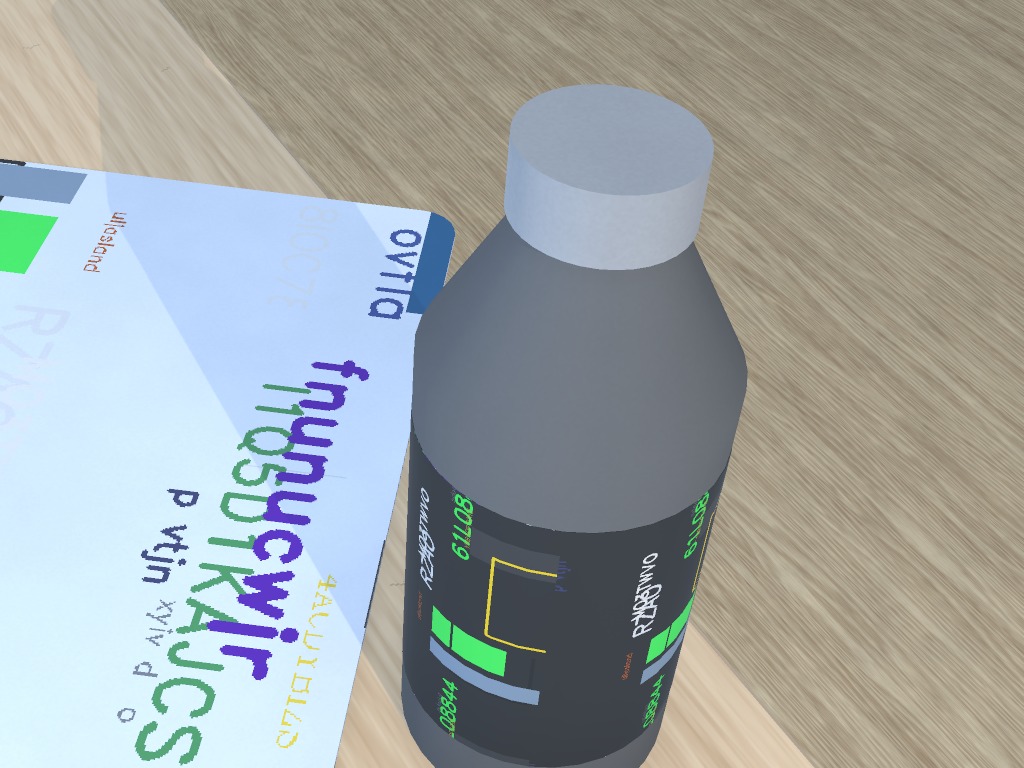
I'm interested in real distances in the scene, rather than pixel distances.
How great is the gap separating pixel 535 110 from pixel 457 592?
8.5 cm

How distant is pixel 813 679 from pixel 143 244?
3.717 feet

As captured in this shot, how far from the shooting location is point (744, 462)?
1.62 m

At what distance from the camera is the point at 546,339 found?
0.681ft

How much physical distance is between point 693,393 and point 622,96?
0.153 feet

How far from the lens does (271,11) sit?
7.677ft

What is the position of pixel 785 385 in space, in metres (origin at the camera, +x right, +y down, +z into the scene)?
(0.340, 0.002, 1.730)

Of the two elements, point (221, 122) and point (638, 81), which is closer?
point (221, 122)

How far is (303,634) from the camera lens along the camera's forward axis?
11.84 inches

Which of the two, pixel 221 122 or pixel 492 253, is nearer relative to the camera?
pixel 492 253

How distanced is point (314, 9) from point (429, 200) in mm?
583

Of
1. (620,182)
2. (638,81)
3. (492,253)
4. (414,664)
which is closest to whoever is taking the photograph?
(620,182)

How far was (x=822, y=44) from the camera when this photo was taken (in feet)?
7.88

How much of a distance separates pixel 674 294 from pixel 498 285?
0.088 ft

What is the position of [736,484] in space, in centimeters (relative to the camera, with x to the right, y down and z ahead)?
(25.7, 11.5, 159.5)

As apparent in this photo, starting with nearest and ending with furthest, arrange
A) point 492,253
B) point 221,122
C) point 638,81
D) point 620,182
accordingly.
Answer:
point 620,182, point 492,253, point 221,122, point 638,81

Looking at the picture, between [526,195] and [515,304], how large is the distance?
1.8 centimetres

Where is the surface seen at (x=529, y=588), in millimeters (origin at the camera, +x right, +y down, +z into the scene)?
(3, 34, 231)

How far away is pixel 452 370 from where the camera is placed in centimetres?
21.8

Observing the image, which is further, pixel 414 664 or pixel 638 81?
pixel 638 81

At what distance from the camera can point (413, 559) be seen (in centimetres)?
25.3

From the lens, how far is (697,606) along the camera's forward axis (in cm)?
145.8

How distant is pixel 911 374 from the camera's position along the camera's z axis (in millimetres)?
1764
